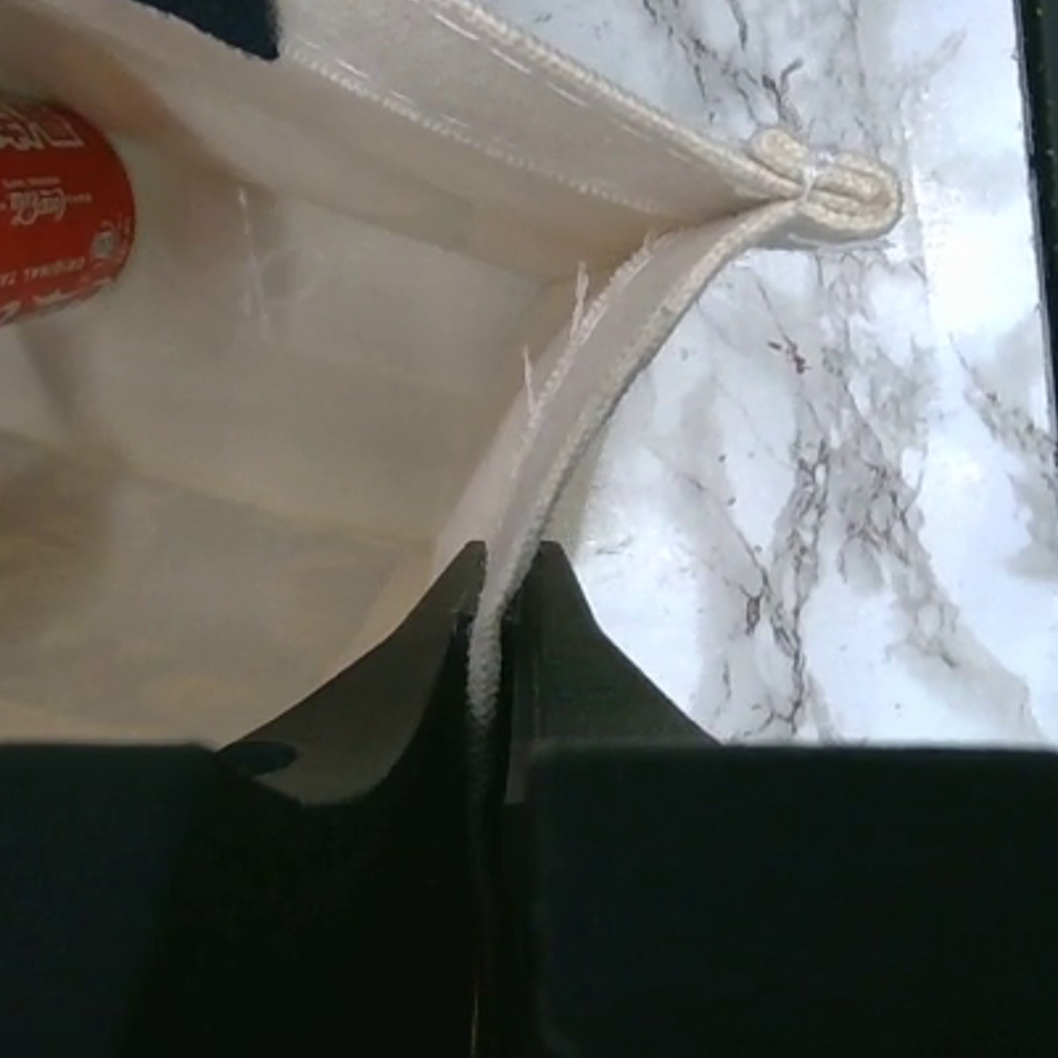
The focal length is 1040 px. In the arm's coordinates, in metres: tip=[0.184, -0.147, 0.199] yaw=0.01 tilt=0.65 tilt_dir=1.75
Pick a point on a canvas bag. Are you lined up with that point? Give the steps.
Canvas bag: pixel (423, 241)
Where the gripper would land if lowered straight down: (606, 361)
Gap right in the image ~ -0.058 m
Gap up in the image ~ 0.038 m
Image right, in the arm's axes = (cos(yaw), sin(yaw)) = (cos(0.01), sin(0.01)) = (1.000, 0.010)
Image up, in the arm's axes = (-sin(yaw), cos(yaw)) = (-0.010, 1.000)
Move = gap right * image right + gap up * image up = -0.058 * (1.000, 0.010) + 0.038 * (-0.010, 1.000) = (-0.058, 0.037) m
Target = tip + move = (0.184, -0.147) + (-0.058, 0.037) = (0.126, -0.110) m
Distance to move = sqrt((-0.058)**2 + 0.037**2) = 0.069 m
Lined up (within 0.02 m)? 0.069 >= 0.02, so no
